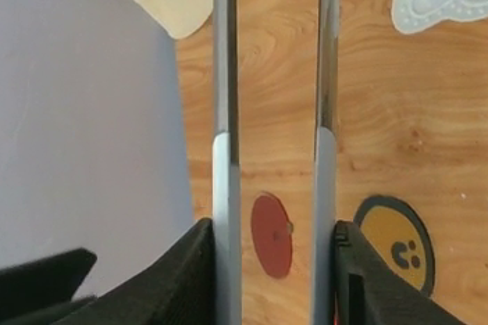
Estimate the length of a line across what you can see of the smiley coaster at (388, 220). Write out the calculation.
Real size ≈ 8.2 cm
Edges: (369, 198), (434, 281)
Size in the image = √((434 - 369)² + (281 - 198)²) = 105 px
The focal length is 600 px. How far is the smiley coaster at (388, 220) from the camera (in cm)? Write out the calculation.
Depth = focal length · real size / size in the image = 600 · 8.2 / 105 = 46.9 cm
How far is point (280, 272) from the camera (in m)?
0.603
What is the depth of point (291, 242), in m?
0.580
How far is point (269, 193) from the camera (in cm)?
60.5
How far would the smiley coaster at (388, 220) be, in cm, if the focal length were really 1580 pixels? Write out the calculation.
Depth = focal length · real size / size in the image = 1580 · 8.2 / 105 = 123.4 cm
